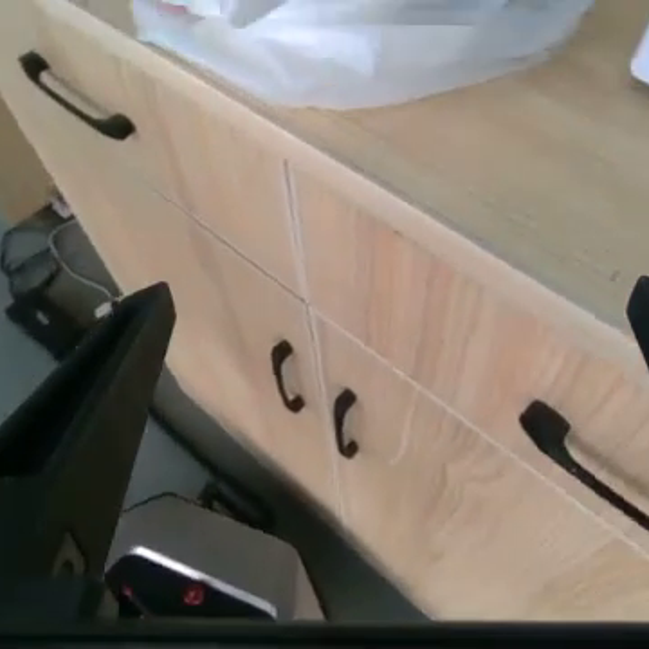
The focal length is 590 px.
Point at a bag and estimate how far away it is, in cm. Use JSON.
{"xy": [314, 53], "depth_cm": 25.1}
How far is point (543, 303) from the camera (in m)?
0.235
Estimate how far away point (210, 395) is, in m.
0.953
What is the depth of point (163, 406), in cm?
116.5
